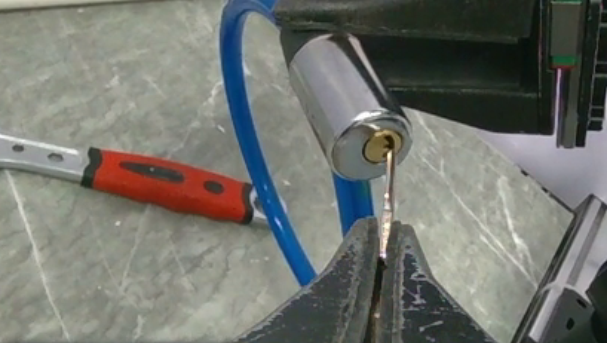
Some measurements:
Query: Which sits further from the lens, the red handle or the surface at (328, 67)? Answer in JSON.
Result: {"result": "red handle"}
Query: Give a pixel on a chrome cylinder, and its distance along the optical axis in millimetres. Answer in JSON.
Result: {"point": [340, 100], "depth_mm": 174}
